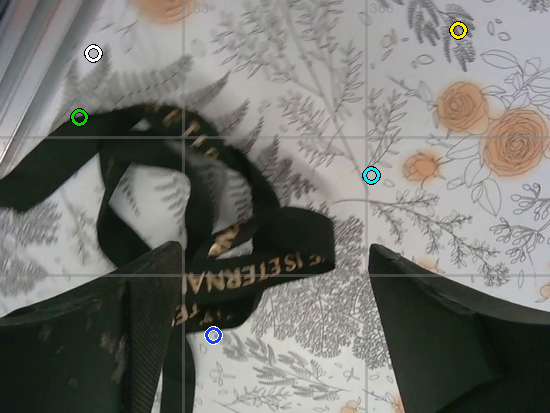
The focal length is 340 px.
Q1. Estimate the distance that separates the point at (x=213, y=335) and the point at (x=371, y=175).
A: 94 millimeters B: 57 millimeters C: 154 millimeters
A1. C

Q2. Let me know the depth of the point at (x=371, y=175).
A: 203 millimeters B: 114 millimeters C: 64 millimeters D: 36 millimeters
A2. A

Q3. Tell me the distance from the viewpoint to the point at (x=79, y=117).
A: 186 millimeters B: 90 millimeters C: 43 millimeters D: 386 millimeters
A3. A

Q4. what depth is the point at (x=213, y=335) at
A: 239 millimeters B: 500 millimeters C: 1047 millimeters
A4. A

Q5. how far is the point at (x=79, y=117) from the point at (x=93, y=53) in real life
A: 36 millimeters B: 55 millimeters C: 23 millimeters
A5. A

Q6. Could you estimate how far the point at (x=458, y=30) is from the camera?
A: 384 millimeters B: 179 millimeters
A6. B

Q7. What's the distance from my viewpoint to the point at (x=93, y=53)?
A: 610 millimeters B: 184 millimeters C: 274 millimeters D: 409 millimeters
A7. B

